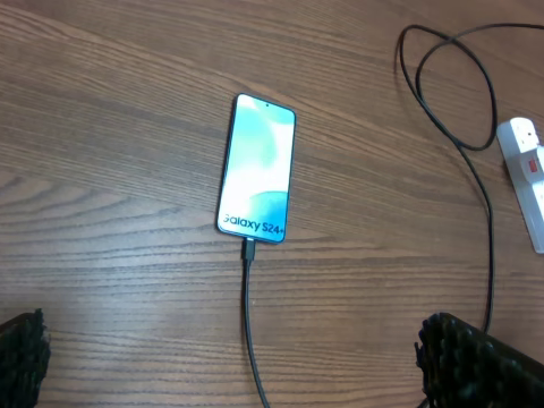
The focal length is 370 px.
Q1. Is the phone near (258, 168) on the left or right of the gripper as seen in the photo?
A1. right

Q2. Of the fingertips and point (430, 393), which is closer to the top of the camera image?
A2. the fingertips

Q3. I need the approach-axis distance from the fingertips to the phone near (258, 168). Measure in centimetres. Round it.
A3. 30

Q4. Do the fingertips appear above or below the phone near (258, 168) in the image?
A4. below

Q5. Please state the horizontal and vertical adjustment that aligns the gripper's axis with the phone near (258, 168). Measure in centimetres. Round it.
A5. right 4 and down 7

